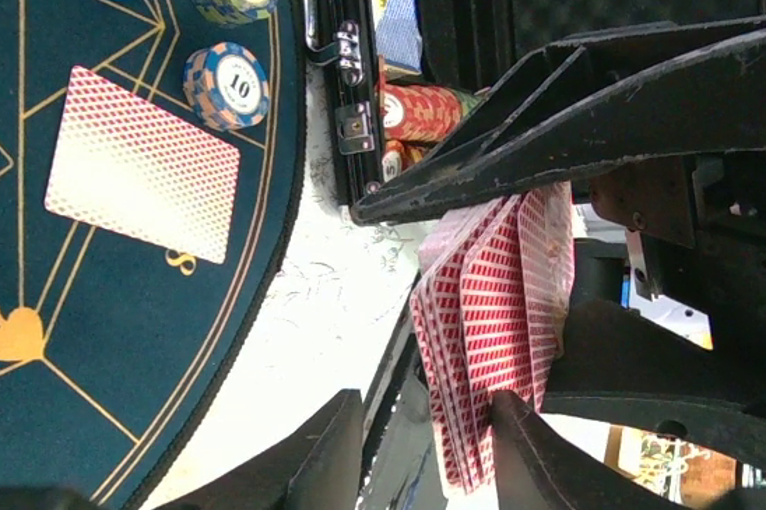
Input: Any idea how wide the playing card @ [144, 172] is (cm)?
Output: 8.6
